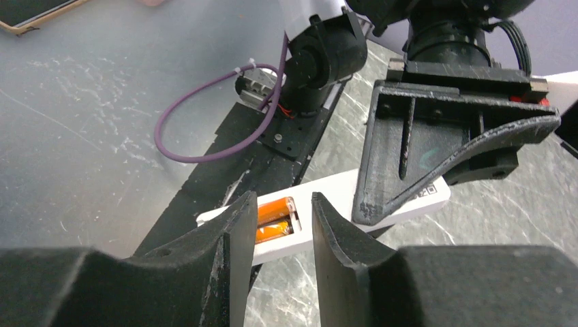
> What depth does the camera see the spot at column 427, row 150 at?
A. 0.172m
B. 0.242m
A
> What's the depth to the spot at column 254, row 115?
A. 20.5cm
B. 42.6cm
B
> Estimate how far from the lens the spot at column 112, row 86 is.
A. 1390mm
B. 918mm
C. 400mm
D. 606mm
C
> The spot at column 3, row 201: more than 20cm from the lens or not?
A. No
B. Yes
B
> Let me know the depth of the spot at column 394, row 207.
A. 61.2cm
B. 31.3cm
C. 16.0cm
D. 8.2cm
C
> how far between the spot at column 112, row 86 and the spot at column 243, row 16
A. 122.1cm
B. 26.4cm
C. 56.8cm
B
